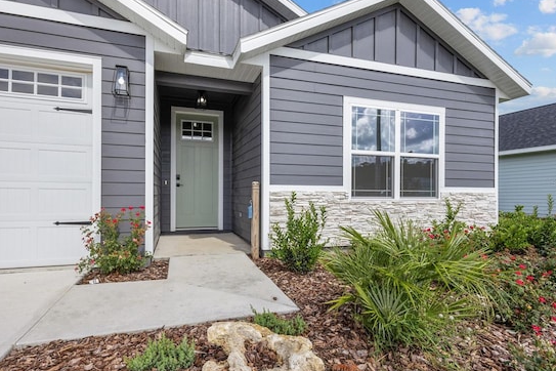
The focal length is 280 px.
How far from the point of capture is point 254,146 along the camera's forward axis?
4305 millimetres

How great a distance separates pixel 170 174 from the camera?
5189mm

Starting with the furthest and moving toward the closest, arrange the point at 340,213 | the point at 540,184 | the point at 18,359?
the point at 540,184, the point at 340,213, the point at 18,359

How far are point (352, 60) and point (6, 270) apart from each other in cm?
538

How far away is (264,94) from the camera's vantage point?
3973 millimetres

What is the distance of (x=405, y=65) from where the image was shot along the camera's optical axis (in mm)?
4782

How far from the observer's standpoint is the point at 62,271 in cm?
311

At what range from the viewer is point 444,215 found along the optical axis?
5079 millimetres

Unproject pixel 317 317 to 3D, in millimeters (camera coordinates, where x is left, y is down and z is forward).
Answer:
(-300, 1018, 2186)

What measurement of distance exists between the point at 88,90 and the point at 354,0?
12.7 ft

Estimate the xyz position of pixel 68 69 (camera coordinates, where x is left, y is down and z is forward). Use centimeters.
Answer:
(258, -142, 322)

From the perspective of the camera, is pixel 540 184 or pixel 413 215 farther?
pixel 540 184

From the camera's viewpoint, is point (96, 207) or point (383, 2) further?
point (383, 2)

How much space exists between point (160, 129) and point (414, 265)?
4.61 meters

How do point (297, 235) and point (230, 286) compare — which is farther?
point (297, 235)

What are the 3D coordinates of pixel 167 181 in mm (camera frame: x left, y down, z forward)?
(2127, -69, 5167)

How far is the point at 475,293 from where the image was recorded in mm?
1941

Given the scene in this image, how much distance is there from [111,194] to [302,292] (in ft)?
8.40

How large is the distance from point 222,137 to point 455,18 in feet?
14.6

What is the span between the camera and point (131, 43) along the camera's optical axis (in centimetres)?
338

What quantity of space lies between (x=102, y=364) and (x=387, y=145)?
4514 millimetres

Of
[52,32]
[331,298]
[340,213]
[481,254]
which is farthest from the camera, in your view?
[340,213]

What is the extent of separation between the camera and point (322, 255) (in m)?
2.79
